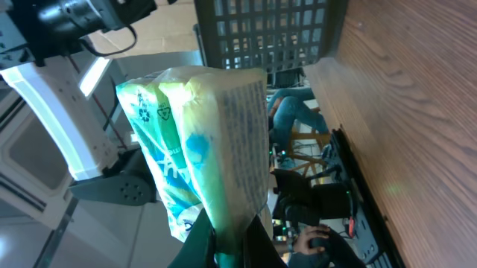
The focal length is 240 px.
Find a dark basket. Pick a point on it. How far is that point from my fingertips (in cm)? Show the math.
Where the fingertips would meet: pixel (235, 221), depth: about 9.5 cm
Dark basket: pixel (272, 34), depth: about 45.6 cm
Forward = object depth - fingertip depth = 45.6 - 9.5 = 36.1 cm
Right of the fingertips: about 6.8 cm
Down from the fingertips: about -22.1 cm
Total distance = sqrt(forward^2 + right^2 + down^2) = sqrt(36.1^2 + 6.8^2 + (-22.1)^2) = 42.9 cm
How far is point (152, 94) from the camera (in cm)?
7.5
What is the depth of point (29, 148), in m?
2.174
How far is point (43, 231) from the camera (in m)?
2.296
